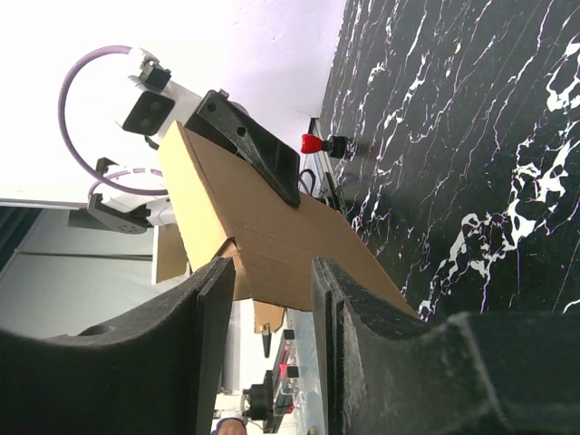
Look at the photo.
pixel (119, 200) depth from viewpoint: 542 mm
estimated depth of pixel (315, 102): 852 mm
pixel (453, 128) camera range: 325 mm
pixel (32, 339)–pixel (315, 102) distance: 874 mm
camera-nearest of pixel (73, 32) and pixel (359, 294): pixel (359, 294)
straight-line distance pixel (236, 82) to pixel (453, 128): 600 mm
